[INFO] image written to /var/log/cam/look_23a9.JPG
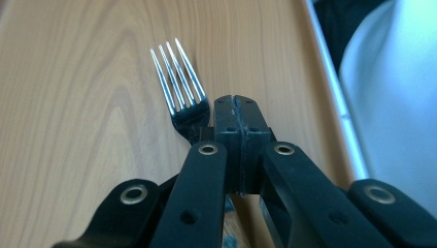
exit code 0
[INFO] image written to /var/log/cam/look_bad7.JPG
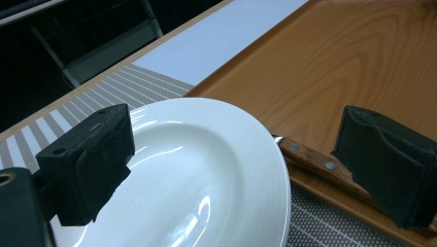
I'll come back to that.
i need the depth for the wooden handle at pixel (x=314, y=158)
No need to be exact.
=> 6 inches
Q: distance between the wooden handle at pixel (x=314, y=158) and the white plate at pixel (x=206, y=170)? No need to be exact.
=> 3 inches
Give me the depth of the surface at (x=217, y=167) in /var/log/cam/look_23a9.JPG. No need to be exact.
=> 3 inches
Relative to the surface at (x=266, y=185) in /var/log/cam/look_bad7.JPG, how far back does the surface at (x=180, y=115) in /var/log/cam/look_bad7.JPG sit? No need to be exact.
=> 3 inches
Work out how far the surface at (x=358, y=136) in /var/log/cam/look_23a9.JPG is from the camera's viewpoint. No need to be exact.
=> 5 inches
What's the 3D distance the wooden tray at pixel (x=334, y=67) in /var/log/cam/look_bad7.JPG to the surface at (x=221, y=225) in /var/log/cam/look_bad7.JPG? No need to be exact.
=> 8 inches
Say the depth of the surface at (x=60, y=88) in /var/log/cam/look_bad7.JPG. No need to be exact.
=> 59 inches
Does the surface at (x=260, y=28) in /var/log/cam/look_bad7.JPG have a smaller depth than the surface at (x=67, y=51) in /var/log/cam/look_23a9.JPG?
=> no
